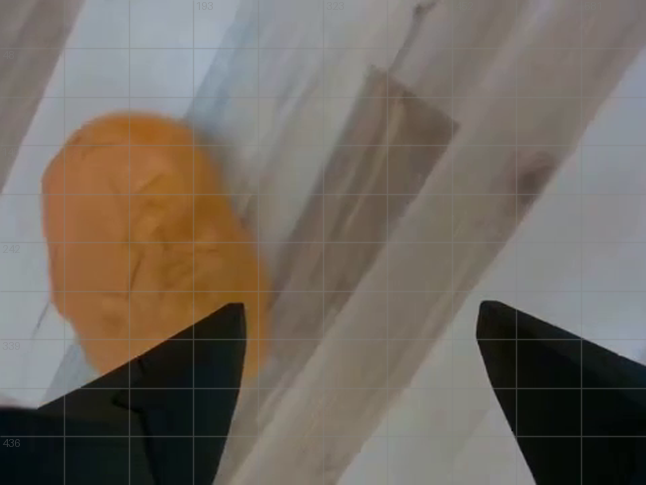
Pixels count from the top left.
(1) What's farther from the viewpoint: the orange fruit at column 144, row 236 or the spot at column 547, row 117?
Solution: Looks like the spot at column 547, row 117.
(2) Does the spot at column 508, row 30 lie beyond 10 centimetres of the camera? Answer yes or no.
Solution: yes
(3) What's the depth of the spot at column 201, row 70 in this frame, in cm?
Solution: The camera is 15.1 centimetres from the spot at column 201, row 70.
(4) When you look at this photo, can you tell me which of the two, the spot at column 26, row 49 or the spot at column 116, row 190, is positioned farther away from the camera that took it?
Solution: the spot at column 26, row 49
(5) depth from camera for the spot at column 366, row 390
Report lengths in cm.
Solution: The camera is 19.0 centimetres from the spot at column 366, row 390.
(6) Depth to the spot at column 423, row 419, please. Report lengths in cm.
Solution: It's 19.7 centimetres away.
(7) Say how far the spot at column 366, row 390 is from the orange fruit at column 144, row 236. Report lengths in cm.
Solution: Just about 12.1 centimetres.
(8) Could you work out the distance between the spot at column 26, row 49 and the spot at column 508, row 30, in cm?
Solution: Somewhere around 16.6 centimetres.
